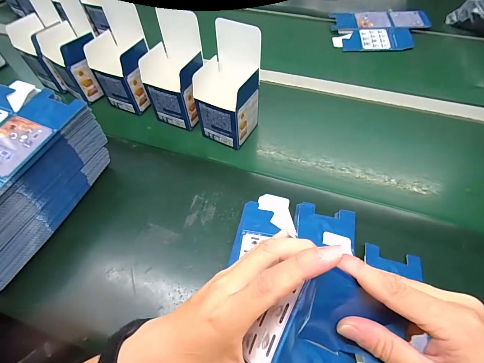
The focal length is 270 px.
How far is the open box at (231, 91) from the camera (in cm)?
46.0
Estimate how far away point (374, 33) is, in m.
0.67
